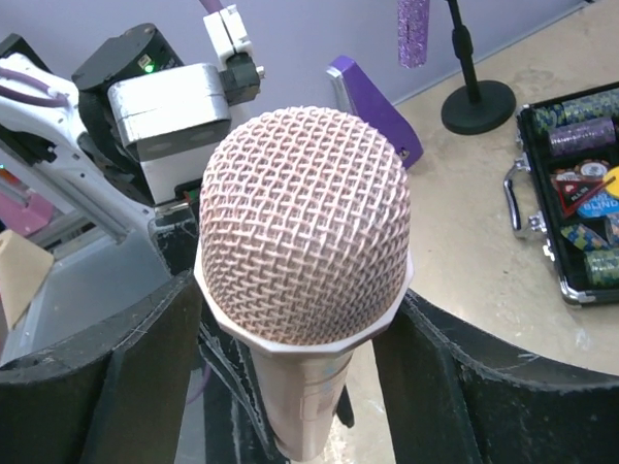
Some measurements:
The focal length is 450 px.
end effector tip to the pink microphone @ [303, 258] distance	0.070 m
